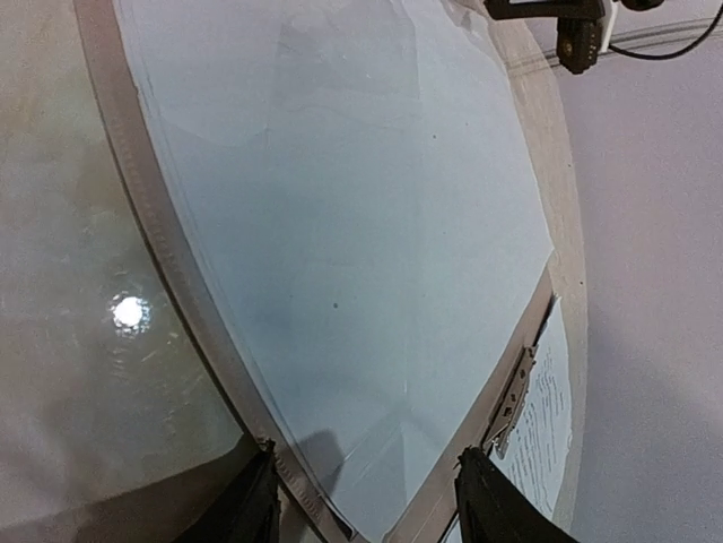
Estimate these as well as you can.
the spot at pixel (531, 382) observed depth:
10.3 inches.
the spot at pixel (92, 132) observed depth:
2.5 inches.
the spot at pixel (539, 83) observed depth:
17.5 inches.
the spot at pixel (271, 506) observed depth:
3.4 inches.
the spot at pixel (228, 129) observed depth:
3.6 inches.
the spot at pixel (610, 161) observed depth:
22.3 inches.
